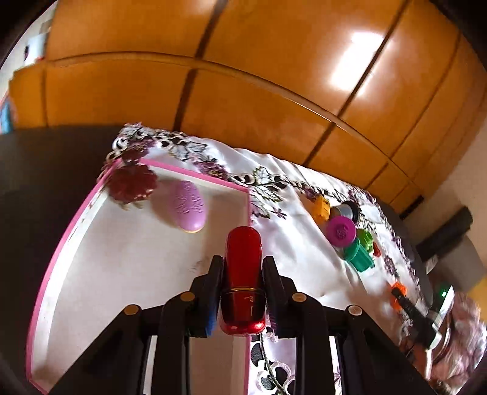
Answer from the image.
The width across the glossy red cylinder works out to 2.1 cm.
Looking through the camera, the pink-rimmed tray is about 24.1 cm away.
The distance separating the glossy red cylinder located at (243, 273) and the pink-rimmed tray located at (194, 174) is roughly 17.7 cm.
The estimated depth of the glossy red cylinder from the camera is 9.9 cm.
